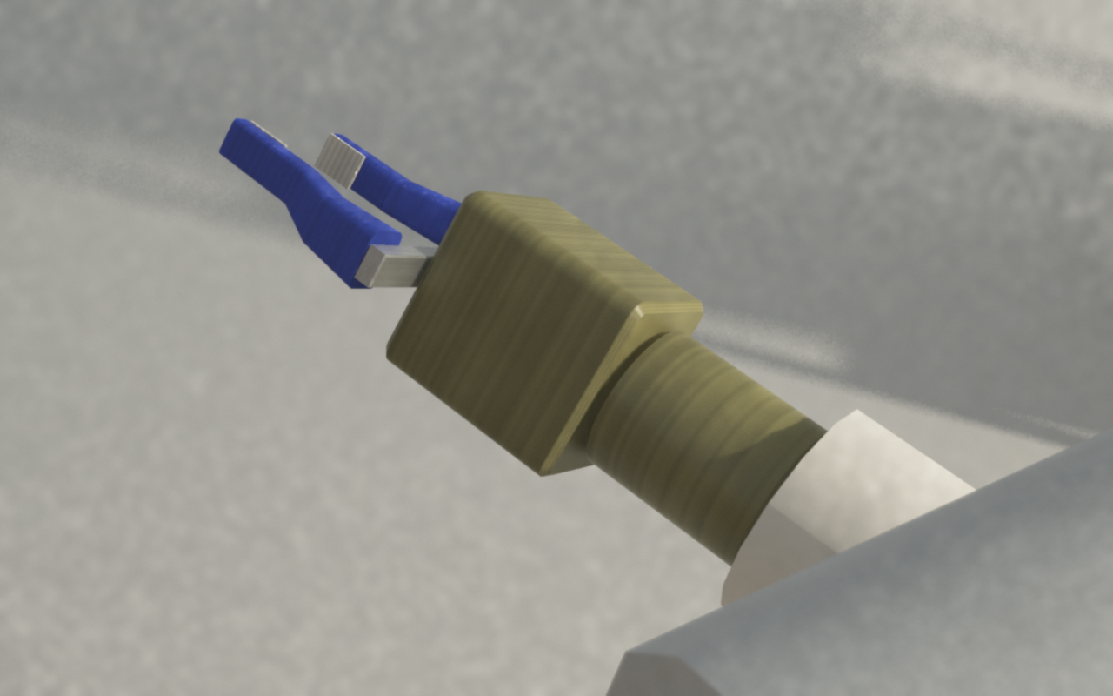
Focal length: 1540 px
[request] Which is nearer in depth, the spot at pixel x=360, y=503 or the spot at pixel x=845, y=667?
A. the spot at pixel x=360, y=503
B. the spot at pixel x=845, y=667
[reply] B
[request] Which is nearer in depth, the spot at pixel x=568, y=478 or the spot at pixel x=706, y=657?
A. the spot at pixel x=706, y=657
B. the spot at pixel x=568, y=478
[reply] A
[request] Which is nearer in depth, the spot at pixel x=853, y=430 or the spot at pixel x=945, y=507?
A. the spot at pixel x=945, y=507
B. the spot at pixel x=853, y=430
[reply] A
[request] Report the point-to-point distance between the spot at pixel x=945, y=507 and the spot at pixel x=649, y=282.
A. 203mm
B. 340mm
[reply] A
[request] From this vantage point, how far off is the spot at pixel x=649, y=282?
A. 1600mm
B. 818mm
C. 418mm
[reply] C
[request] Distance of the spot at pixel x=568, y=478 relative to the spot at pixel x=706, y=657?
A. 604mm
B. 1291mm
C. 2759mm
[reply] A
